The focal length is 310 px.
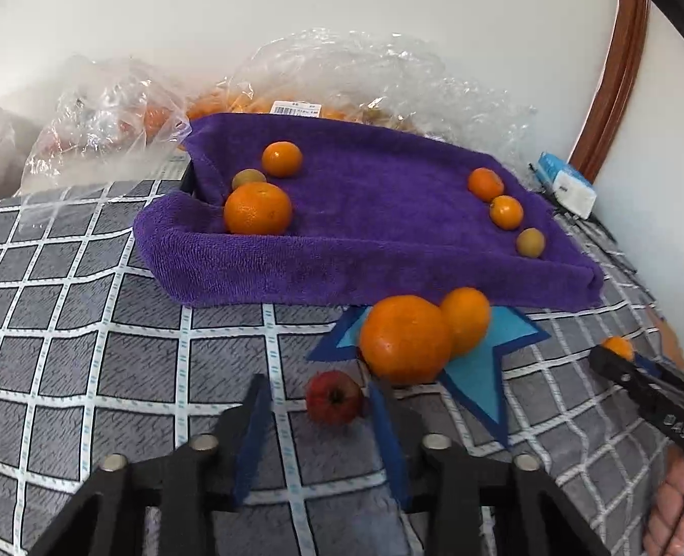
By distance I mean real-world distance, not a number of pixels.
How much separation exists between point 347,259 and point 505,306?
5.05 inches

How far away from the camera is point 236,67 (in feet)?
1.14

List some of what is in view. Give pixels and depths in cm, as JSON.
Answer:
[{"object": "small red fruit", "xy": [333, 398], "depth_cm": 11.2}, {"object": "tray", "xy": [324, 271], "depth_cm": 14.9}]

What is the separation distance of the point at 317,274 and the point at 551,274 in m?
0.17

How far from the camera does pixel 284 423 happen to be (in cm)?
11.6

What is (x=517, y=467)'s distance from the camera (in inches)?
2.40

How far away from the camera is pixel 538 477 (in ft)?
0.18

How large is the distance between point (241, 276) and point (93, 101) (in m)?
0.28

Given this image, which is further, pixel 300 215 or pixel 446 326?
pixel 300 215

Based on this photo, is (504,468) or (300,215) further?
(300,215)

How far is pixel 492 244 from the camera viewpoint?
247 mm

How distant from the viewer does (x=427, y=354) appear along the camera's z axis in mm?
125

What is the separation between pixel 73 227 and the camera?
0.16 m

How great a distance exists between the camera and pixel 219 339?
0.14 meters

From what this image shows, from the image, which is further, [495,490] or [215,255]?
[215,255]

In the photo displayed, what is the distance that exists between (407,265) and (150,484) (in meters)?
0.14

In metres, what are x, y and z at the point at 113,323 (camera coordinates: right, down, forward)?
(-0.111, 0.020, 0.122)

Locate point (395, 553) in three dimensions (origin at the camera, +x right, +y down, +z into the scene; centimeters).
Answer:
(2.3, 10.2, 8.2)
